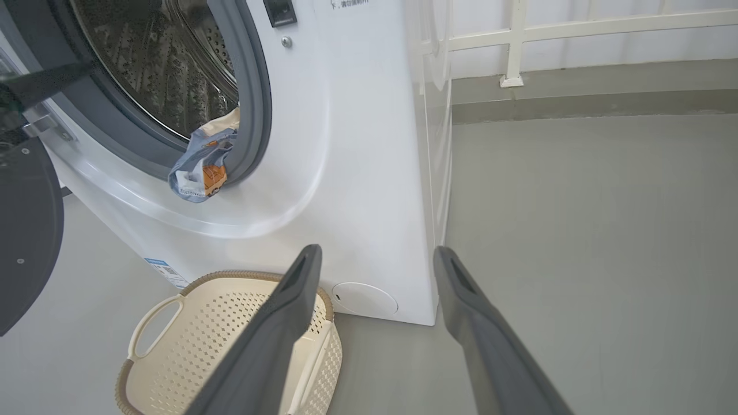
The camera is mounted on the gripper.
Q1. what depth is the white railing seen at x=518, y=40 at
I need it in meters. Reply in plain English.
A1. From the lens, the white railing seen at x=518, y=40 is about 0.848 meters away.

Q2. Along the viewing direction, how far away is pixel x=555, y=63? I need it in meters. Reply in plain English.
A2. The camera is separated from pixel x=555, y=63 by 0.928 meters.

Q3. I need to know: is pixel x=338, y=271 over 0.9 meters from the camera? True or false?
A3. false

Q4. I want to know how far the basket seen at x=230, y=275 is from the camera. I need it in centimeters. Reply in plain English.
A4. The distance between the lens and the basket seen at x=230, y=275 is 47.2 centimeters.

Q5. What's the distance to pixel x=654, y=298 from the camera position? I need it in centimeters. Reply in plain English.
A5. From where the picture was taken, pixel x=654, y=298 is about 42.4 centimeters away.

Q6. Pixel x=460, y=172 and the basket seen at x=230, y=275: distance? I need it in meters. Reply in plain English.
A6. Pixel x=460, y=172 and the basket seen at x=230, y=275 are 0.593 meters apart.

